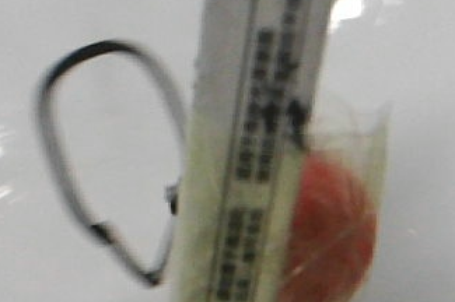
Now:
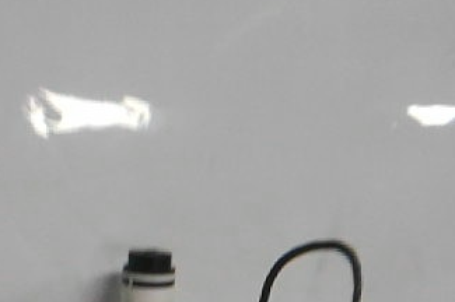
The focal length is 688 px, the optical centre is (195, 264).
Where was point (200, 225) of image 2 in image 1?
out of view
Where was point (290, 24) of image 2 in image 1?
out of view
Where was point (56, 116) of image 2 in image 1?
out of view
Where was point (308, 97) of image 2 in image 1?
out of view
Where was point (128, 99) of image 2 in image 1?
out of view
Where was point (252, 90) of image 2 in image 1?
out of view
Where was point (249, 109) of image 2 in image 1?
out of view
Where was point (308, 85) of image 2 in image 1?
out of view
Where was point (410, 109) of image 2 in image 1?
out of view
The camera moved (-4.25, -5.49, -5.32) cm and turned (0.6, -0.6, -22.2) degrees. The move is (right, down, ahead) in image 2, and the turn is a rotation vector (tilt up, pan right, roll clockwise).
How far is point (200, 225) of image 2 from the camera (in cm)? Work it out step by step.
Match in image 1: out of view, so can't triangulate
Estimated depth: about 22.1 cm
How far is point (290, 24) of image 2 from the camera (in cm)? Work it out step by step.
Match in image 1: out of view, so can't triangulate
Estimated depth: about 21.9 cm
